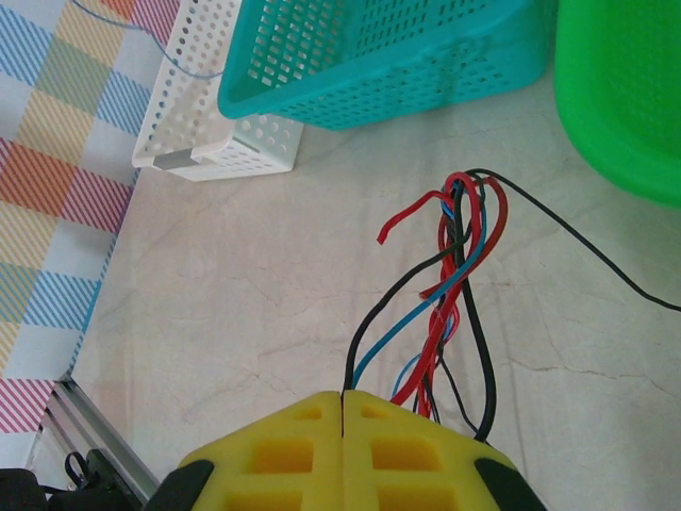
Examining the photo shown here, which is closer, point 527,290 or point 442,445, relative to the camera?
point 442,445

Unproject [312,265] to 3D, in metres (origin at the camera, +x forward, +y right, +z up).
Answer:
(0.375, -0.021, -0.008)

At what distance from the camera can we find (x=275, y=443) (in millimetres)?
72

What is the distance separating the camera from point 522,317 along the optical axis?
0.25 m

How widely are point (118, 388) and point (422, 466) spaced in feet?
1.90

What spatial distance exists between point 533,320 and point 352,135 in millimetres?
227

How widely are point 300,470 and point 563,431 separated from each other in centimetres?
20.5

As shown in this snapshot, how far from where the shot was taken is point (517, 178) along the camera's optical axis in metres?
0.27

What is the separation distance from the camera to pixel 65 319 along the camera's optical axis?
690 millimetres

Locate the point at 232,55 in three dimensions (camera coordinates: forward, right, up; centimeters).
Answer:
(35.1, -8.7, 17.0)

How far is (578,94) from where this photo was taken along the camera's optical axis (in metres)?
0.17

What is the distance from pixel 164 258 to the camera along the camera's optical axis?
55.7 centimetres

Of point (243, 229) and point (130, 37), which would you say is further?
point (130, 37)

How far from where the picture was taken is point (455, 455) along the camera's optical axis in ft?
0.21

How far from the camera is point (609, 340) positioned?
0.22 m

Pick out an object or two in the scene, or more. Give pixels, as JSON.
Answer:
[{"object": "cables", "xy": [458, 267]}]

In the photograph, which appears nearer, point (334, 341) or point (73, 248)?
point (334, 341)

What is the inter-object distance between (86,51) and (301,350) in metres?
0.63
